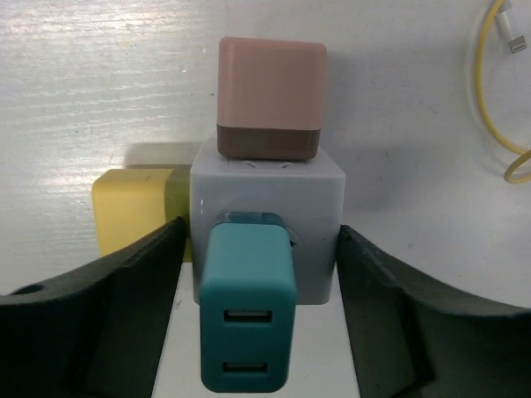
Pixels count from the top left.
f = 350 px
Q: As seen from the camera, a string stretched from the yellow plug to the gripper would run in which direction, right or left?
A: Right.
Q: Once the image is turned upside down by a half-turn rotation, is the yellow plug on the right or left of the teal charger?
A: Right.
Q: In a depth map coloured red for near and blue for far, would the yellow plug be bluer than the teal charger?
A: Yes.
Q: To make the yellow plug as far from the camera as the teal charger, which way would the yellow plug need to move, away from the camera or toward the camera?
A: Toward the camera.
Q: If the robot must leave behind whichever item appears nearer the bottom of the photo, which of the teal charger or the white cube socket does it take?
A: The white cube socket.
